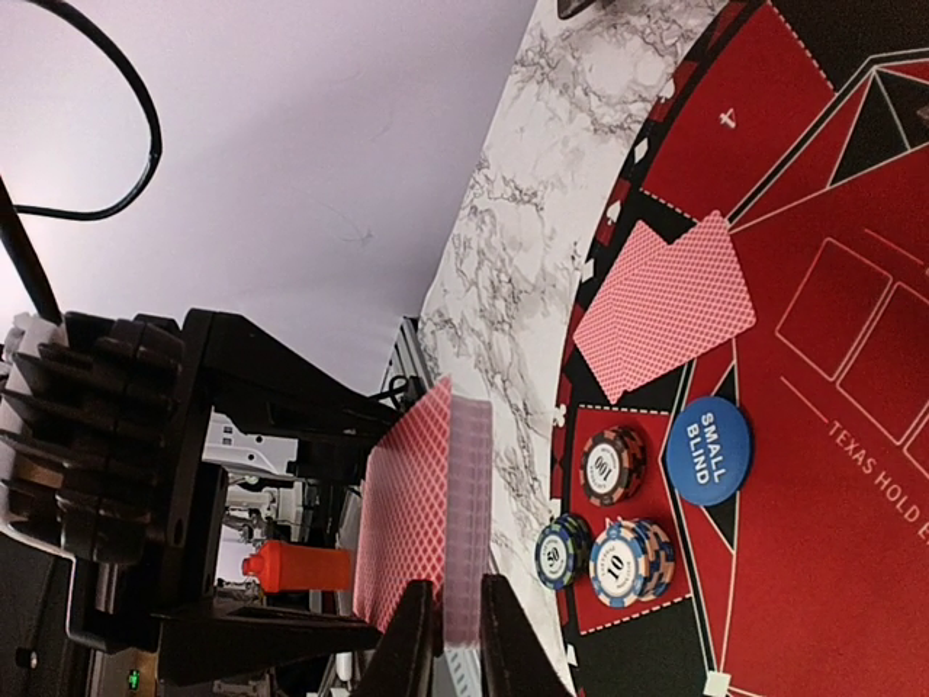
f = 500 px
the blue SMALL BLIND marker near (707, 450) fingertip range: 15.2cm
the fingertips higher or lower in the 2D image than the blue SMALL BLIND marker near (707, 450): lower
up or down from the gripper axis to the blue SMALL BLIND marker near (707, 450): down
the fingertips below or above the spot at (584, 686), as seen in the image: above
